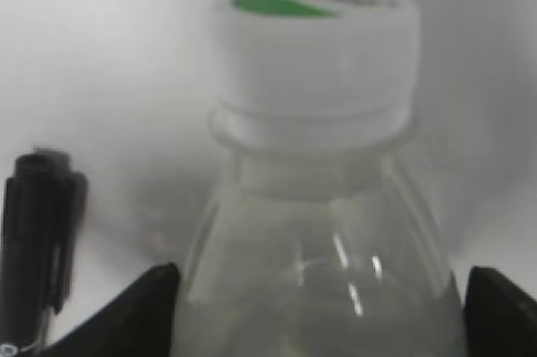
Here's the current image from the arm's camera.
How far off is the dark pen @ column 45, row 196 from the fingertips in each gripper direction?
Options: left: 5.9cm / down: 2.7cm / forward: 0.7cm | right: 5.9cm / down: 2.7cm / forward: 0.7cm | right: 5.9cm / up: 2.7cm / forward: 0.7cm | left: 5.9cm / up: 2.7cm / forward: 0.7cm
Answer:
left: 5.9cm / up: 2.7cm / forward: 0.7cm
